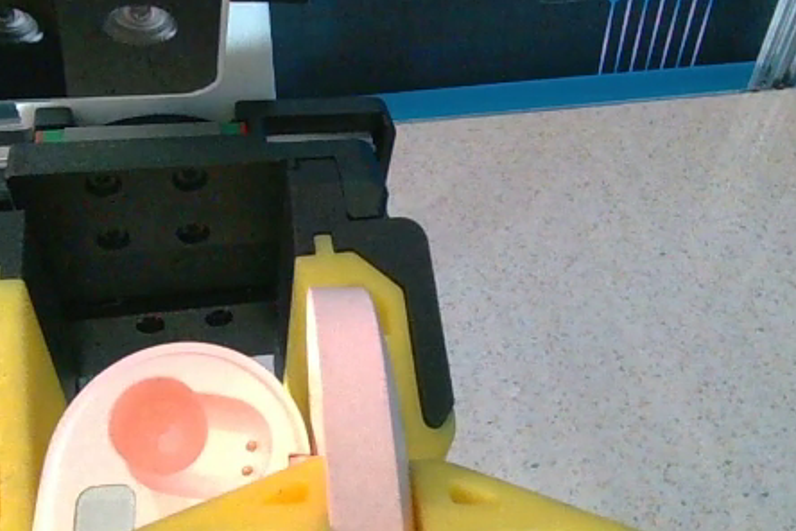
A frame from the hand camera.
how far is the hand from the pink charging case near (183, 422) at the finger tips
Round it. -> Roughly 3 centimeters.
